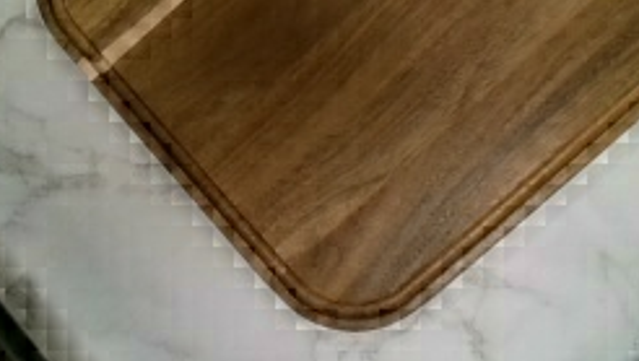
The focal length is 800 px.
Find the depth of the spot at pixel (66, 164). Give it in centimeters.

48.6 centimeters

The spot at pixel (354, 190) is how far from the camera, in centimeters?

45.4 centimeters

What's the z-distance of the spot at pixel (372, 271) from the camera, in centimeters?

45.2 centimeters

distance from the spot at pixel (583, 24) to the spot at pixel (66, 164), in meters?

0.313 meters

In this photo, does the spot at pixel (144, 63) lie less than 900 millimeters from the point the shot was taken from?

yep

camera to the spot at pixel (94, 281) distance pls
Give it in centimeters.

48.4 centimeters

